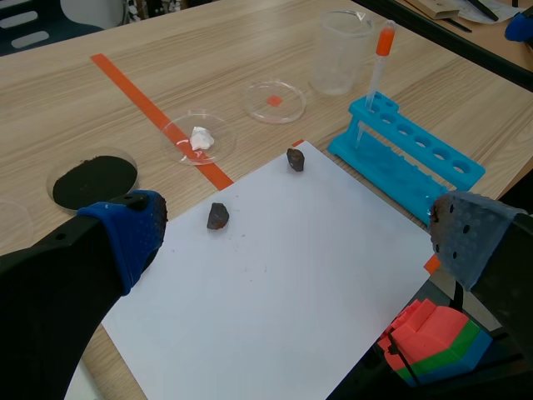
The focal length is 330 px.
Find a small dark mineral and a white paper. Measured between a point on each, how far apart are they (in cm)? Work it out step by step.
Small dark mineral: pixel (219, 216), depth ≈ 31.8 cm
White paper: pixel (263, 307), depth ≈ 28.5 cm
Gap across the image ≈ 9.0 cm
Depth gap = 31.8 − 28.5 = 3.3 cm
Straight-line distance = √(gap across the image² + depth gap²) = √(9.0² + 3.3²) = 9.6 cm
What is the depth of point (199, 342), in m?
0.262
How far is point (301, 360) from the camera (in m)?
0.262
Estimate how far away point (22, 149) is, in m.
0.365
